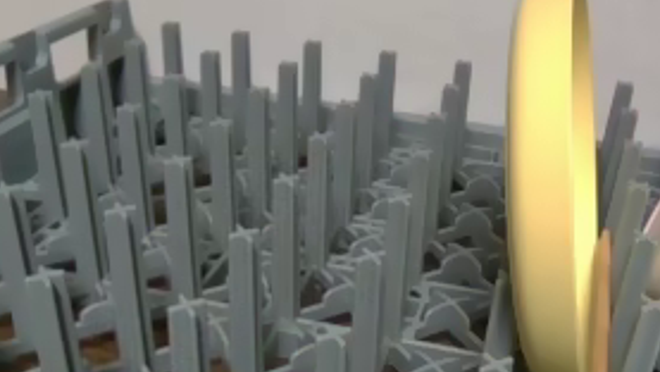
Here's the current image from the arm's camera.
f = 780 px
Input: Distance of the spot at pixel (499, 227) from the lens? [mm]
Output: approx. 473 millimetres
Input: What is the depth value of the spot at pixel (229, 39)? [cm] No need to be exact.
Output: approx. 64 centimetres
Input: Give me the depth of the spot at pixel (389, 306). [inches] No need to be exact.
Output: approx. 15 inches
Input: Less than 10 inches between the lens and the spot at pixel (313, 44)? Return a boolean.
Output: false
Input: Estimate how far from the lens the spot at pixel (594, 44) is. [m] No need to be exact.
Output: approx. 0.56 metres
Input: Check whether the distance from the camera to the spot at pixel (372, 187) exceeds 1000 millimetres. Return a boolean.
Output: false
